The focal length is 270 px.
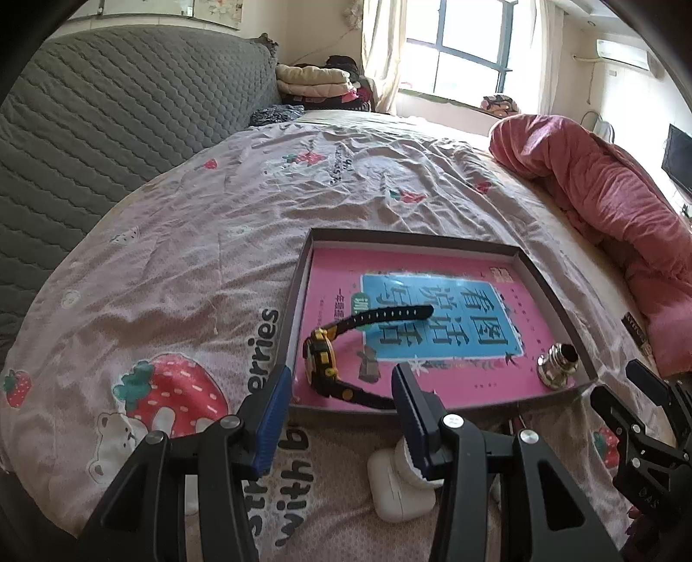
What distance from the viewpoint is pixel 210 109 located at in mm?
718

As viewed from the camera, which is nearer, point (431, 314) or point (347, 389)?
point (347, 389)

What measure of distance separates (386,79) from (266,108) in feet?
4.571

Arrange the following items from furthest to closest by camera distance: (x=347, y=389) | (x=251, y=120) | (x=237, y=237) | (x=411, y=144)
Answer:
(x=251, y=120) > (x=411, y=144) > (x=237, y=237) > (x=347, y=389)

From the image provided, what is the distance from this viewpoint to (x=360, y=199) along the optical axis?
17.24 inches

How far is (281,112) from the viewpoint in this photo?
1097mm

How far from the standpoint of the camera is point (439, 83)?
2.317 meters

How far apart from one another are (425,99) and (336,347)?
2954 mm

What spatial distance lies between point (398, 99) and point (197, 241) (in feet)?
9.147

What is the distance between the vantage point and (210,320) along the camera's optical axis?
24.2 centimetres

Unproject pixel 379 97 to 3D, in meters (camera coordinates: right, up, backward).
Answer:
(0.324, 1.879, -1.873)

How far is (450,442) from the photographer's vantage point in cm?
7.0

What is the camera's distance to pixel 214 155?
0.574 metres

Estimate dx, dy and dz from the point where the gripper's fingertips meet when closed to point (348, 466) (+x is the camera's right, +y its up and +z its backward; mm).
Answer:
(4, -84, -36)

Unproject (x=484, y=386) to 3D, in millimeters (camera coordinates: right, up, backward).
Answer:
(125, -74, -204)

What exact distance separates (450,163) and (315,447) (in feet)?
2.512

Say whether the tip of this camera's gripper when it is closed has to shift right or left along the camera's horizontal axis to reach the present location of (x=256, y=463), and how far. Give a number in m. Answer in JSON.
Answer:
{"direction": "left", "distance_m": 0.025}

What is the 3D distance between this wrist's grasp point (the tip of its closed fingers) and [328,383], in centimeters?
5.1

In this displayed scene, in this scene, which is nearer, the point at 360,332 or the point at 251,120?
the point at 360,332

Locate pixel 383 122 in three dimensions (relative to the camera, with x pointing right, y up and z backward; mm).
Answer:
(206, 945, -1145)

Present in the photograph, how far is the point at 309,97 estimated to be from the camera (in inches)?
54.62

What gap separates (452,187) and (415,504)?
1.920ft

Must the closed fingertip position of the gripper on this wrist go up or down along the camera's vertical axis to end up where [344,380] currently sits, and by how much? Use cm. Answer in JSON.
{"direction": "down", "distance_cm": 2.8}

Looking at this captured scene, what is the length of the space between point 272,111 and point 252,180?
957 mm

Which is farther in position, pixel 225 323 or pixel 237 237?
pixel 237 237

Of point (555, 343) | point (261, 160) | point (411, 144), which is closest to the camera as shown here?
point (555, 343)

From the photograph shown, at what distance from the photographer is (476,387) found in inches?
8.04
